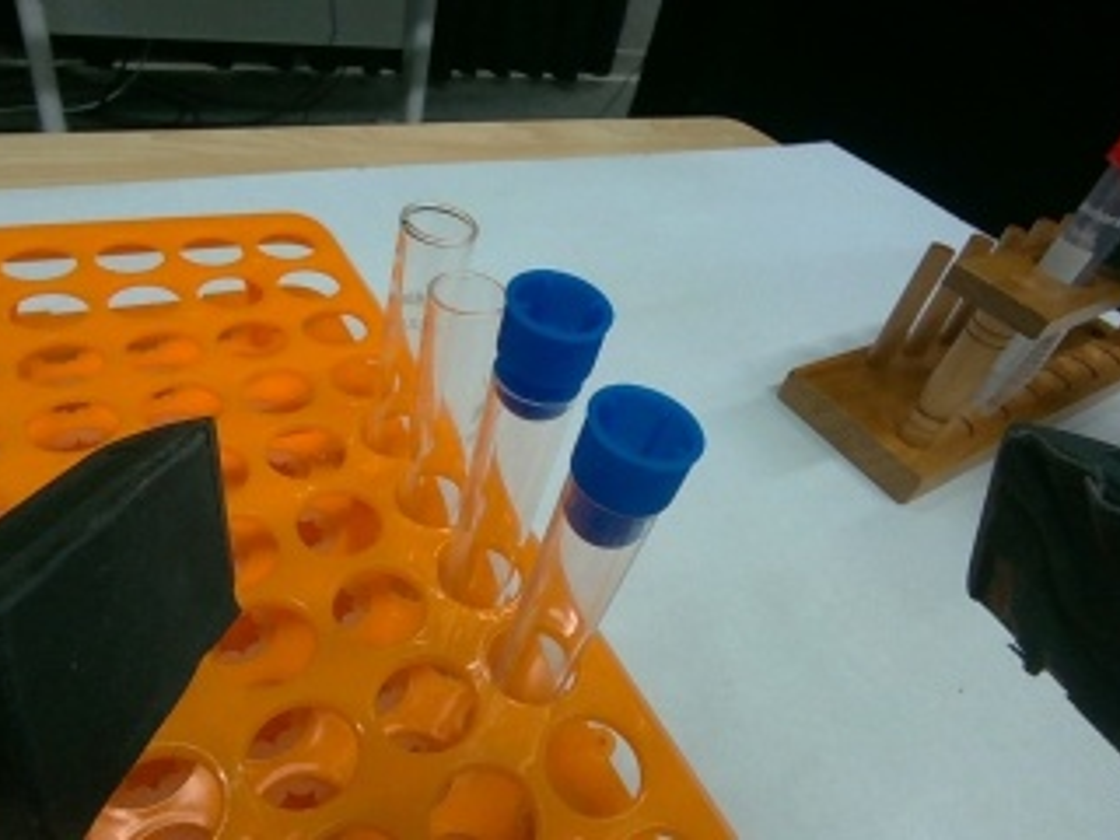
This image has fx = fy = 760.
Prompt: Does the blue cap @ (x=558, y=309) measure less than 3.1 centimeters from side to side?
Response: yes

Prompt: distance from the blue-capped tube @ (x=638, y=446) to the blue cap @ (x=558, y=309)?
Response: 2.6 centimeters

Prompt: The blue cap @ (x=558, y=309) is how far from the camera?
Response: 11.4 centimeters

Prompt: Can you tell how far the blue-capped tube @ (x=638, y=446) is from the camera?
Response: 10.1 centimeters

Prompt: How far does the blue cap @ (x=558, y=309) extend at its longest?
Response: 2.0 centimeters

